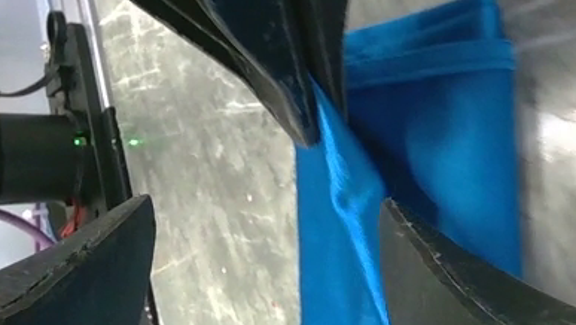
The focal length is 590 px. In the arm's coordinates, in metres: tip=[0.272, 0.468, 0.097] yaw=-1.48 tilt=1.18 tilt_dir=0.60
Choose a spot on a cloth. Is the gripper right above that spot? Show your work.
Cloth: pixel (426, 139)
Spot straight below the gripper: (352, 208)
Error right in the picture ≈ 0.002 m
Error up in the picture ≈ 0.022 m
Picture right, in the arm's axes = (cos(yaw), sin(yaw)) = (cos(-1.48), sin(-1.48)) = (0.091, -0.996)
Picture up, in the arm's axes = (-sin(yaw), cos(yaw)) = (0.996, 0.091)
Move = error right × picture right + error up × picture up = 0.002 × (0.091, -0.996) + 0.022 × (0.996, 0.091) = (0.022, 0.000) m
Target = tip + move = (0.272, 0.468) + (0.022, 0.000) = (0.294, 0.468) m
Length of the move = √(0.022² + 0.000²) = 0.022 m
Lined up (within 0.02 m)? 0.022 ≥ 0.02, so no
